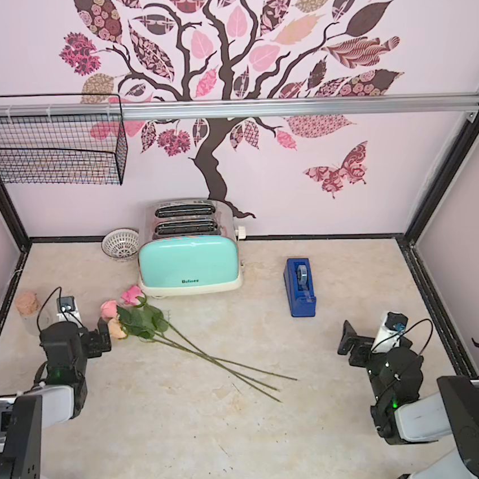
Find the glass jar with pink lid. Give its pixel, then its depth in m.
(26, 300), 0.952 m
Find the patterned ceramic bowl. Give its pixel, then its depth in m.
(119, 243), 1.193 m
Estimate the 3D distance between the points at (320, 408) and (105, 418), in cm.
47.4
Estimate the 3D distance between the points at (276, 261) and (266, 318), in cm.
20.2
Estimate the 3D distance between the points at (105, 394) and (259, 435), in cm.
35.3
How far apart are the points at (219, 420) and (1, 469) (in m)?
0.522
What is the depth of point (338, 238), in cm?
122.8
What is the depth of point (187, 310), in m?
1.070
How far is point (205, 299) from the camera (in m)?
1.087
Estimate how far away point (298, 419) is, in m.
0.888
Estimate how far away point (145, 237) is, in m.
1.011
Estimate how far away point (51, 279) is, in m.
1.137
